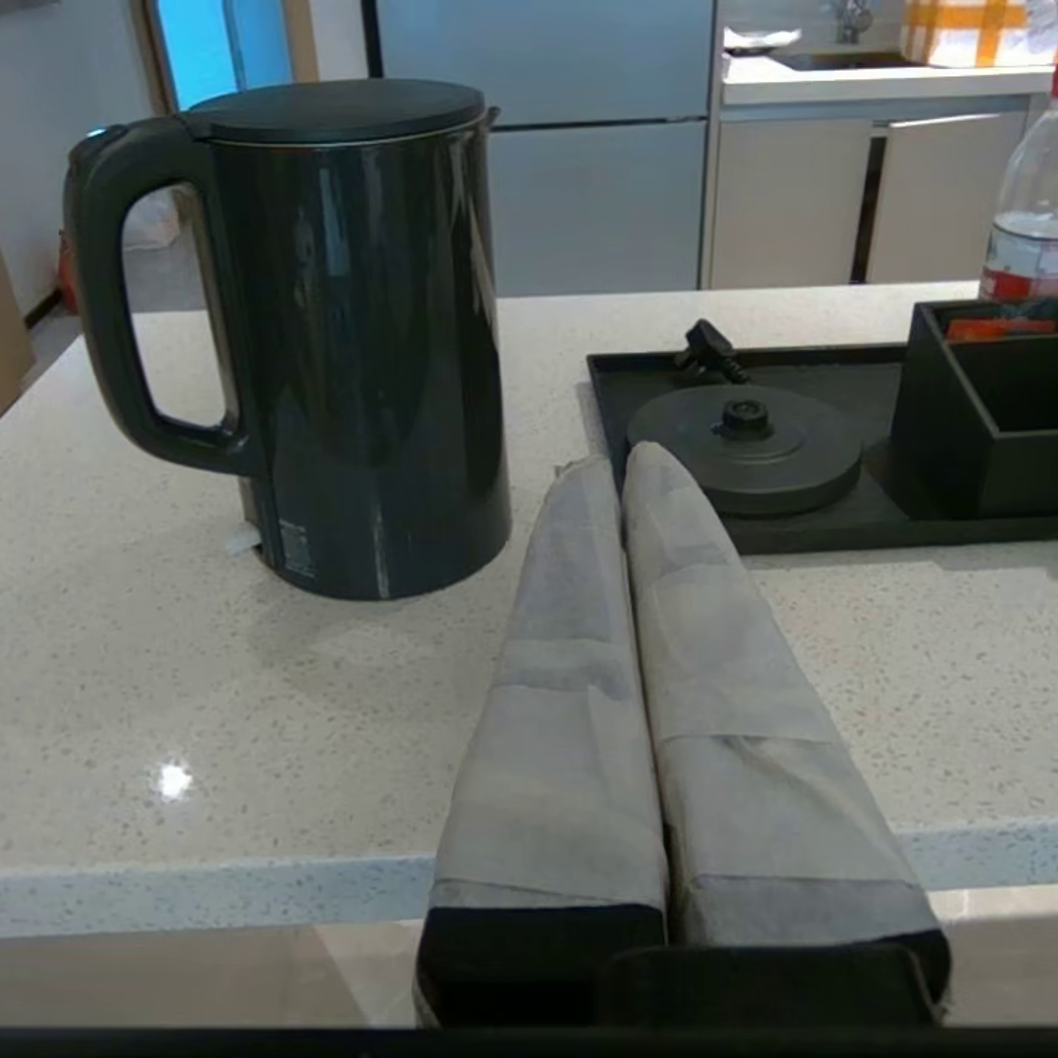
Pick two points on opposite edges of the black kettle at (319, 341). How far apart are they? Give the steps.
Real span ≈ 18.1 cm
Opposite edges: (89, 353), (495, 333)
Span in the image = √((495 - 89)² + (353 - 333)²) = 406 px
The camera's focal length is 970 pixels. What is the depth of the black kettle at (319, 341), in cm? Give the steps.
Distance from the camera = focal length × real span / span in the image = 970 × 18.1 / 406 = 43.2 cm
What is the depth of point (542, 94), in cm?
191.8
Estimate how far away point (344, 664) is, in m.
0.456
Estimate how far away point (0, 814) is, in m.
0.391
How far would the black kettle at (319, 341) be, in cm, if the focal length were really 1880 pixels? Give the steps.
Distance from the camera = focal length × real span / span in the image = 1880 × 18.1 / 406 = 83.8 cm
